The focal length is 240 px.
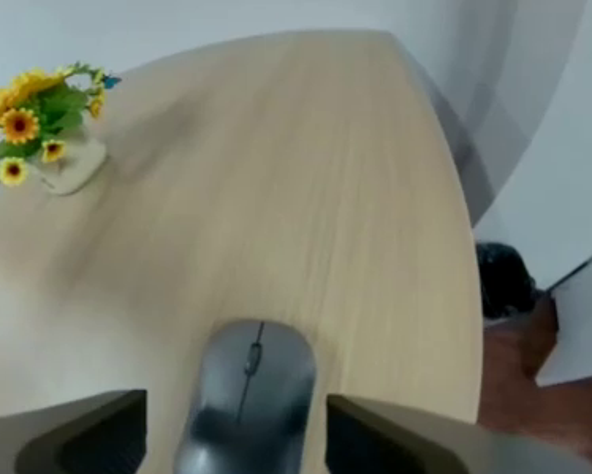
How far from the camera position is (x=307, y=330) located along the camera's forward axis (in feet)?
0.438

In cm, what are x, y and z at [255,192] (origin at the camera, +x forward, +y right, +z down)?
(20.4, -3.3, -3.8)

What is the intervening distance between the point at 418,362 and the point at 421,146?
198mm

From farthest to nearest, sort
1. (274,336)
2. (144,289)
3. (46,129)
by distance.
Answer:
1. (46,129)
2. (144,289)
3. (274,336)

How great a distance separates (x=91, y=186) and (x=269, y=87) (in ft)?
0.944

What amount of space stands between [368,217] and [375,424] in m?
0.144

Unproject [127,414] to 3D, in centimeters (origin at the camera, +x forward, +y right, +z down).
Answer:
(5.0, -5.2, 5.6)

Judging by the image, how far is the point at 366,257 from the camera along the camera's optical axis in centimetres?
16.2

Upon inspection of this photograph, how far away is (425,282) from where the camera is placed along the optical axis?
149mm

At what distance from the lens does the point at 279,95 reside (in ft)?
1.036

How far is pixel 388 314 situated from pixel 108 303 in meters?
0.204

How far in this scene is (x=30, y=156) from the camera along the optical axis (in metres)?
0.175

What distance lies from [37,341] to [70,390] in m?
0.077

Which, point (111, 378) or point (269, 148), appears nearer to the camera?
point (111, 378)

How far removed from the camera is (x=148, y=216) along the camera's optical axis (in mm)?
201

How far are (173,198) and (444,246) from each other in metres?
0.228

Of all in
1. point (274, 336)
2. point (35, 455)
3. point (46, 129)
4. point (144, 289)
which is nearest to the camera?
point (35, 455)

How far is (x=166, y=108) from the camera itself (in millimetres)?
348

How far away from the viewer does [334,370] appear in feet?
0.392

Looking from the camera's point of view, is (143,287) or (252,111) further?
(252,111)

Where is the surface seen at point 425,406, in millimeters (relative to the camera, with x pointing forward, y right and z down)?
(106, 74, 84)

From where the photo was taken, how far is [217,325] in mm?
136

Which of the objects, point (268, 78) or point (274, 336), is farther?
point (268, 78)
